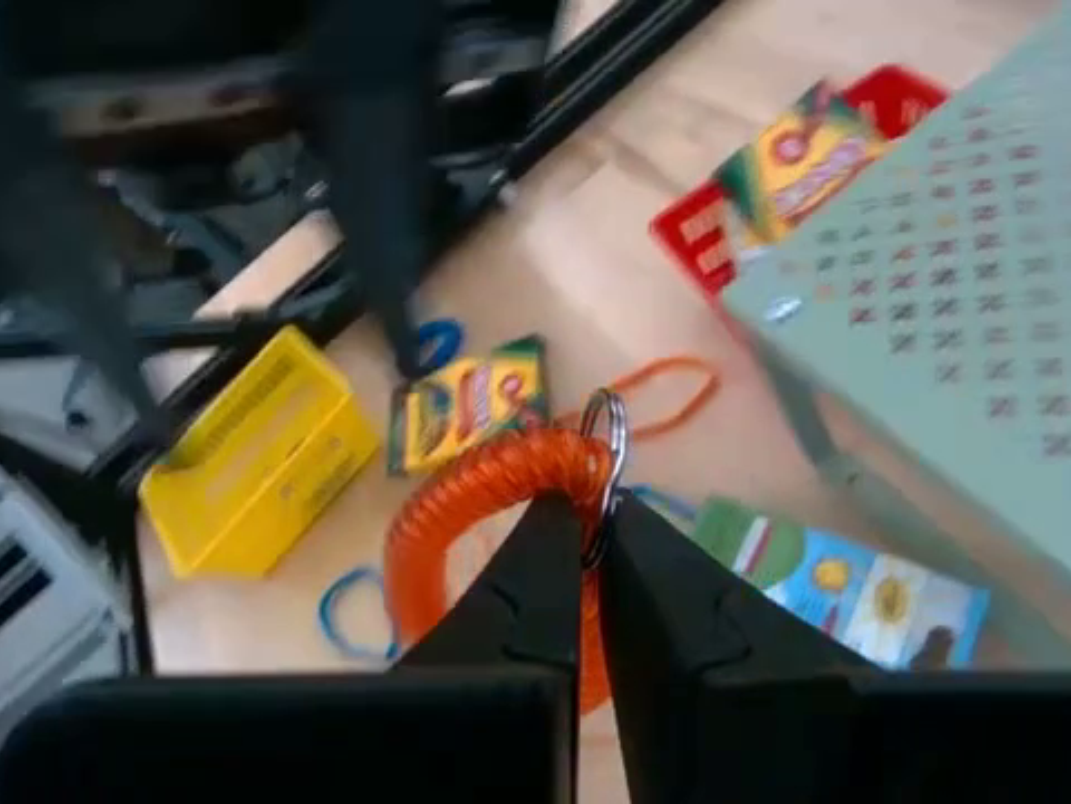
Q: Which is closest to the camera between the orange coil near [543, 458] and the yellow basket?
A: the orange coil
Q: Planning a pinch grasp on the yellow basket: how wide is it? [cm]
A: 15.8 cm
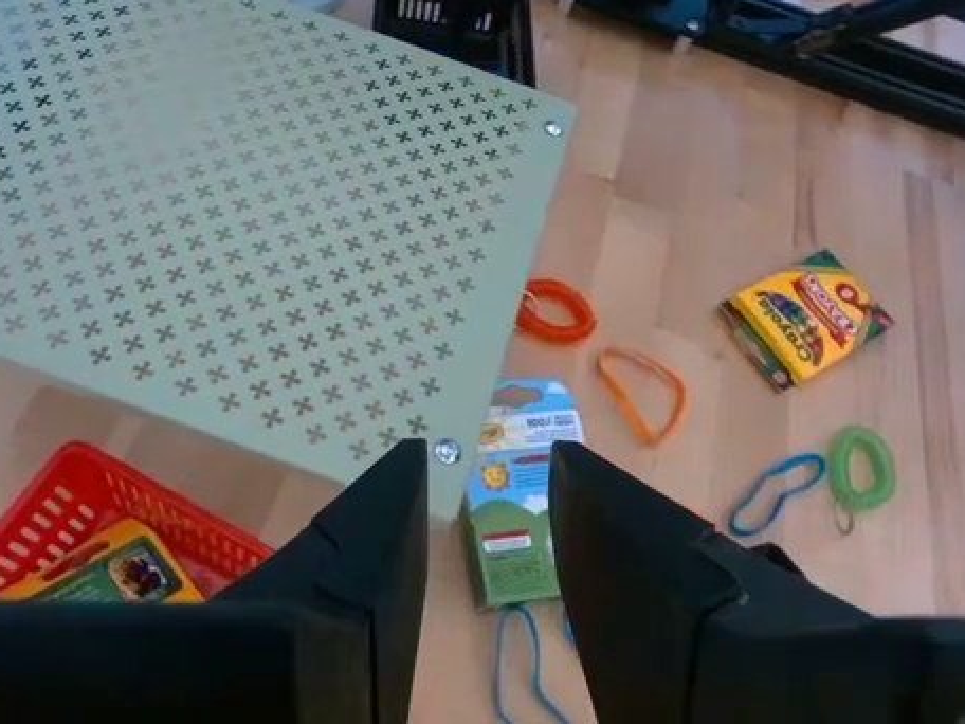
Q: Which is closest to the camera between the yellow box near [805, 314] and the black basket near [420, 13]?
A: the yellow box
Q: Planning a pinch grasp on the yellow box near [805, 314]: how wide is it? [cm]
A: 6.9 cm
